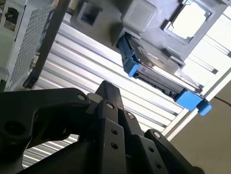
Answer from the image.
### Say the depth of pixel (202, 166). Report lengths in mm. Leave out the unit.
1763

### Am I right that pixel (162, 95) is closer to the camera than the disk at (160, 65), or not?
no

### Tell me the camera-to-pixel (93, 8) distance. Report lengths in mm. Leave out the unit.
310

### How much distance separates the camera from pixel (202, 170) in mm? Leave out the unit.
1790

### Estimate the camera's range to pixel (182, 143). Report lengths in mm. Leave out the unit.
1611

